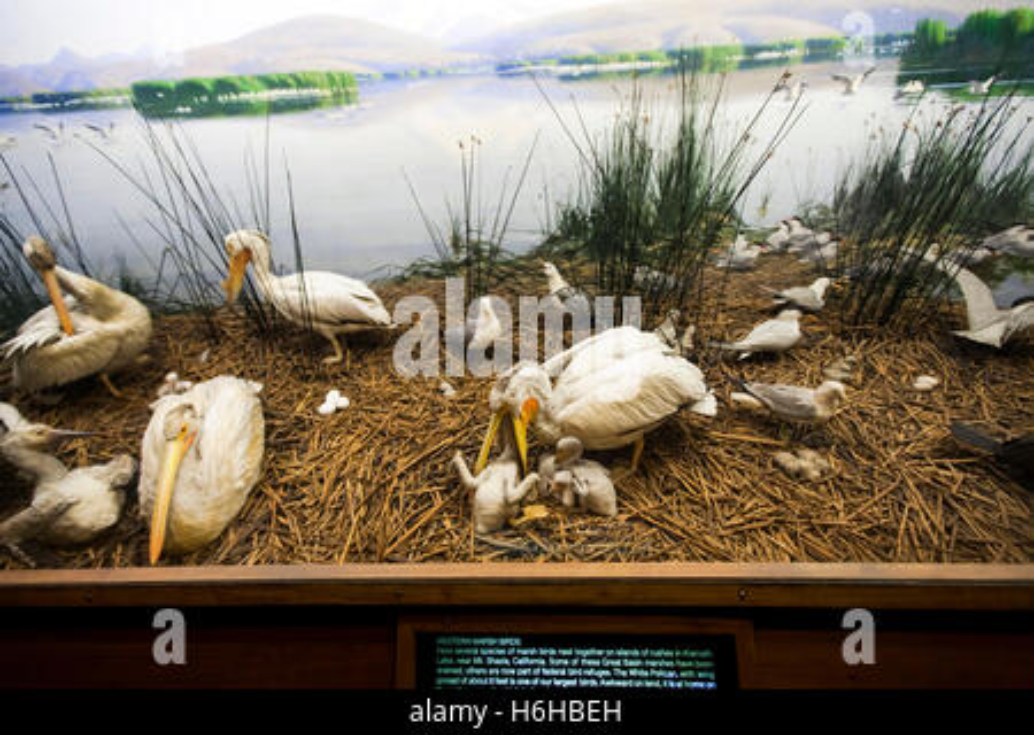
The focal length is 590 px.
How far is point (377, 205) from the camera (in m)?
2.733
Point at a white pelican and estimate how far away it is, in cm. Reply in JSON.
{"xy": [598, 393], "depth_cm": 202.2}
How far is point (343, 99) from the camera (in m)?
2.557
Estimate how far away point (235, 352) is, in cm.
277.0
